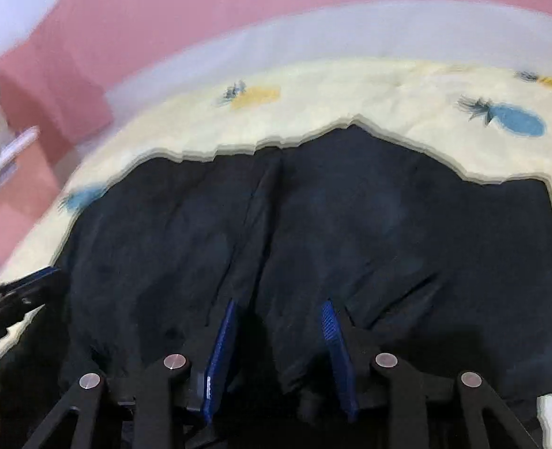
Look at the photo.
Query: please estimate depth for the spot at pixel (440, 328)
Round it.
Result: 11 cm
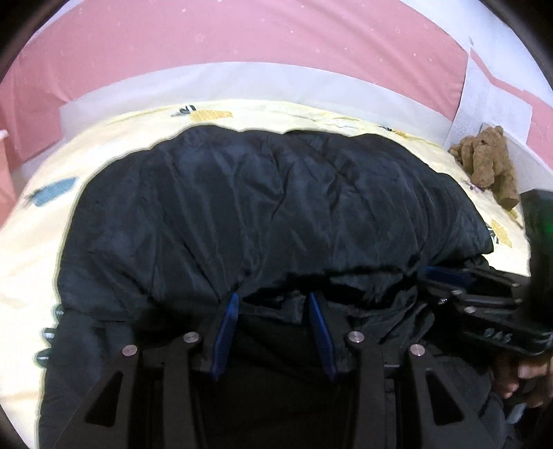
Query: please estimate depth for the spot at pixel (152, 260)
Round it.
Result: 12 cm
